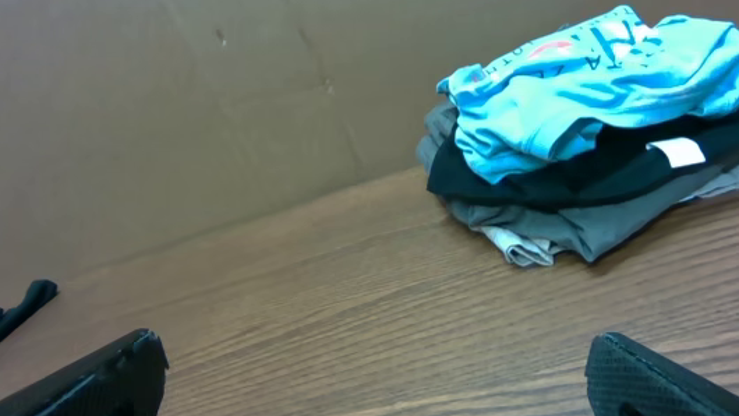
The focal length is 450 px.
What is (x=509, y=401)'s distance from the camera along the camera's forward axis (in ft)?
0.928

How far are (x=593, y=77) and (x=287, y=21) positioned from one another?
14.86 inches

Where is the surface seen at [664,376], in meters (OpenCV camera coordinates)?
(0.047, 0.027, 0.072)

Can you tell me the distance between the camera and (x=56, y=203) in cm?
69.4

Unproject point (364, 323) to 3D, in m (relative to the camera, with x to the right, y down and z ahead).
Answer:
(-0.004, 0.099, 0.395)

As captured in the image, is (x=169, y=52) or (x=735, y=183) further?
(x=169, y=52)

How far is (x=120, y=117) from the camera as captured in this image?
62.6cm

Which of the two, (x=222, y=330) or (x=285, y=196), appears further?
(x=285, y=196)

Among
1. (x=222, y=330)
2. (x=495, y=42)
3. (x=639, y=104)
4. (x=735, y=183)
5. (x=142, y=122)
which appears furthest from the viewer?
(x=142, y=122)

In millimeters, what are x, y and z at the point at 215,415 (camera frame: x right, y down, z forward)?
(-123, 165, 366)

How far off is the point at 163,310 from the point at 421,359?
0.353m

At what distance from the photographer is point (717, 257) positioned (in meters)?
0.314

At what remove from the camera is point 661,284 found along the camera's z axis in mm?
313

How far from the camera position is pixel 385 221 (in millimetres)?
535

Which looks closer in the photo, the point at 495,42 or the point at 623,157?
the point at 623,157

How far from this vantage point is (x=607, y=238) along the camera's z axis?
0.337m

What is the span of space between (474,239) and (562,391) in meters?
0.184

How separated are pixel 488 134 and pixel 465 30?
258mm

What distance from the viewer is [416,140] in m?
0.638

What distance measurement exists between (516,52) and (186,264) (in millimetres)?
508

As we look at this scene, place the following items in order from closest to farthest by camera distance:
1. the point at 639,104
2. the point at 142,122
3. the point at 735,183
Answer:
the point at 639,104 → the point at 735,183 → the point at 142,122

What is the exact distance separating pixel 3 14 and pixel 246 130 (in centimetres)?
32.7

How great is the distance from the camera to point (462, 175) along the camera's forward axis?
41.1 centimetres
